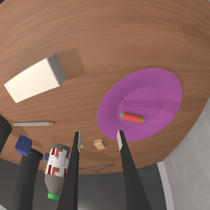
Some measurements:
fingertips—the plate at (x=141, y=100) distance? [cm] Leave out the unit. 10.2
fingertips—the block at (x=36, y=79) distance? [cm] Leave out the unit. 10.1
fingertips—the pencil distance? [cm] Leave out the unit. 16.6
fingertips—the battery distance? [cm] Leave out the unit. 8.5
